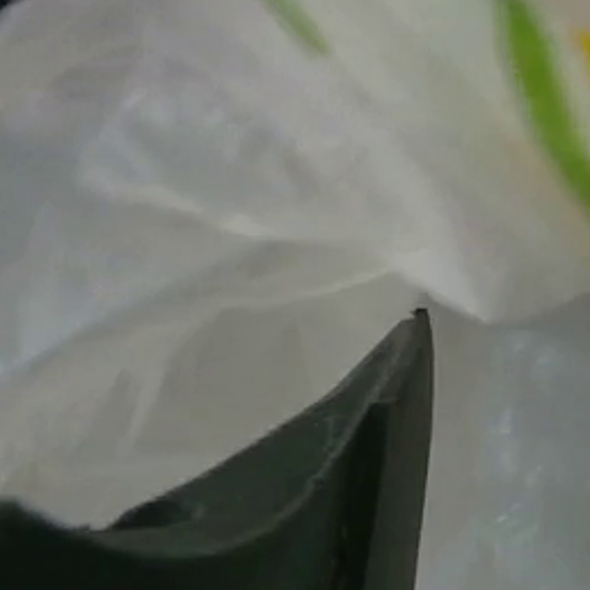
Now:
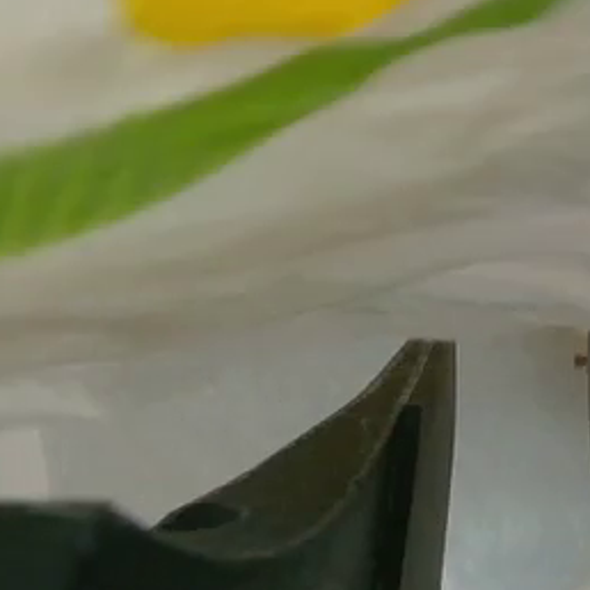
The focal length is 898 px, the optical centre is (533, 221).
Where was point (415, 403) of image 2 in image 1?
on the gripper
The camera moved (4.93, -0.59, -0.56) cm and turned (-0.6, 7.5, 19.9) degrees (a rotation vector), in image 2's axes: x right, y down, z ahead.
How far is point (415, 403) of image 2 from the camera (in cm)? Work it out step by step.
Same point in image 1: it moves with the camera, so can't triangulate
Depth by eye: about 10.7 cm
